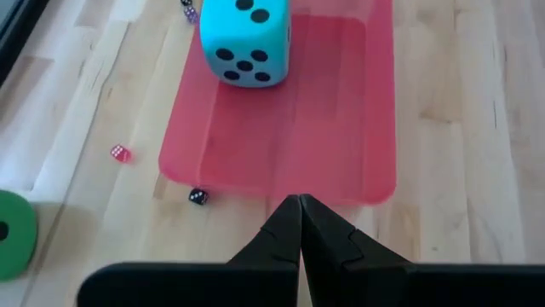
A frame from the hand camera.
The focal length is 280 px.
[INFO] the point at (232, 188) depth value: 0.276 meters
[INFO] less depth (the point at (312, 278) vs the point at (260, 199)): the point at (312, 278)
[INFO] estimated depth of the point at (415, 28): 0.329 meters
